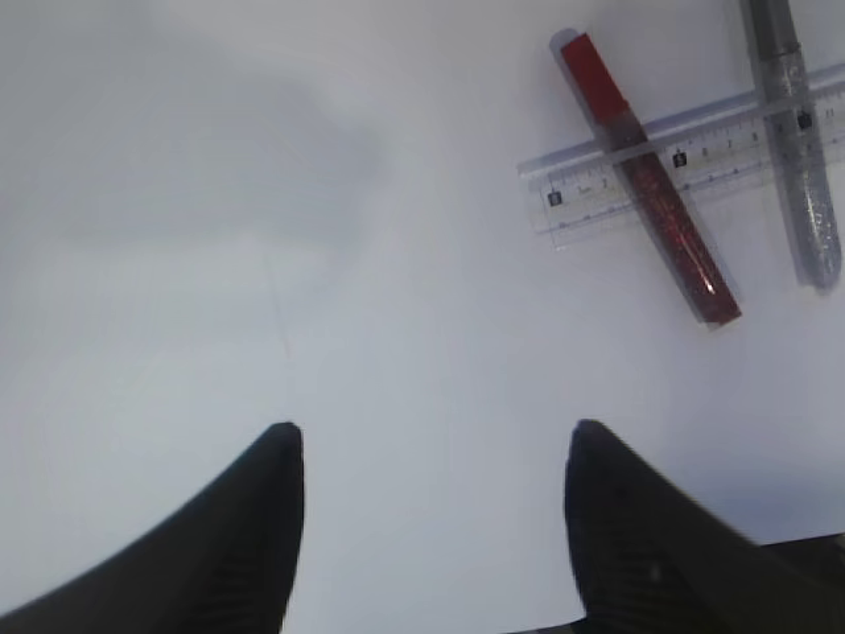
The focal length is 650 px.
Should the jaws be shifted right to match up with the ruler?
=> Yes
Check the wrist cam and decide if the hand goes up or down to aim at the ruler.
=> Up
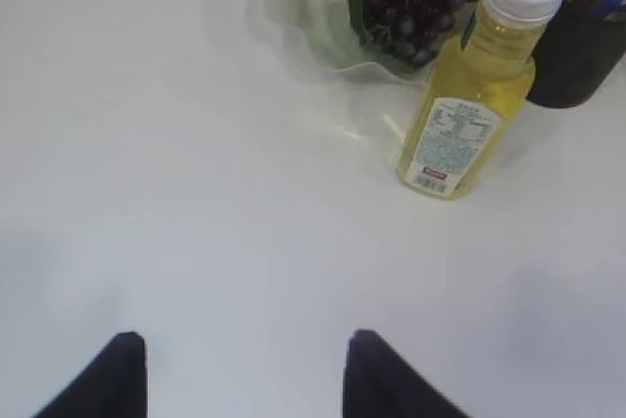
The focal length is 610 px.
Should the jaws be shifted right to match up with the bottle?
=> Yes
Check the wrist cam and decide if the hand goes up or down to aim at the bottle.
=> Up
